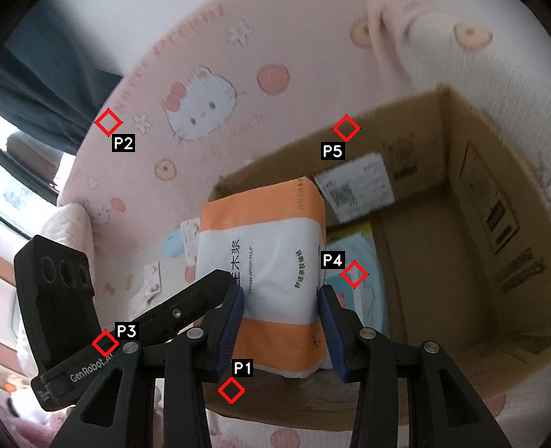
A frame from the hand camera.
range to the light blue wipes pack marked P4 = 0.243 m
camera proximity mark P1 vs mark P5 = Mark P1
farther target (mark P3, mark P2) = Mark P2
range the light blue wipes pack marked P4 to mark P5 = 0.161 m
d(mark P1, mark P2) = 0.634 m
